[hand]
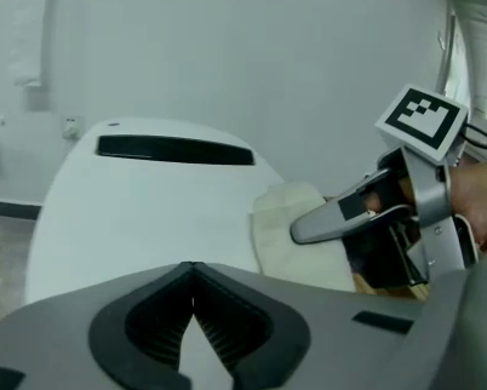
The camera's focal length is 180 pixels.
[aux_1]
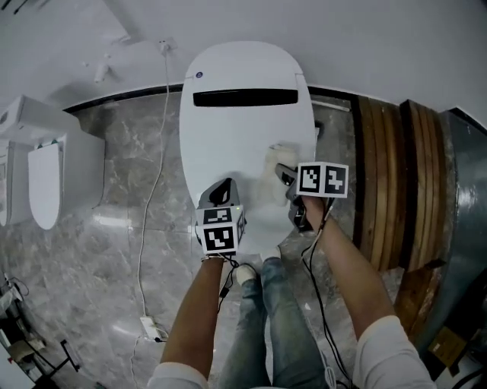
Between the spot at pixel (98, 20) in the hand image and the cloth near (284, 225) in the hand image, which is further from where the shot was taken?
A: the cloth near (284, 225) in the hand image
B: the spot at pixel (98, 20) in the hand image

B

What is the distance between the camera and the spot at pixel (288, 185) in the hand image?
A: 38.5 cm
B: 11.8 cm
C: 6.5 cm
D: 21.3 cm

D

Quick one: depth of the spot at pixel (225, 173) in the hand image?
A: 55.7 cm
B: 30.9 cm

B

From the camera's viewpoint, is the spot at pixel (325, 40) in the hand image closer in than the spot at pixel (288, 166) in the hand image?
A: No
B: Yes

B

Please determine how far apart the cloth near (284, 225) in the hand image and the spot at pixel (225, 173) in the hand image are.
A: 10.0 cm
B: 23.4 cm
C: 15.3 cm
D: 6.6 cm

C

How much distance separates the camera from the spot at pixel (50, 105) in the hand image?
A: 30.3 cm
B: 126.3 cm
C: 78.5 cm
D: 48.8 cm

A

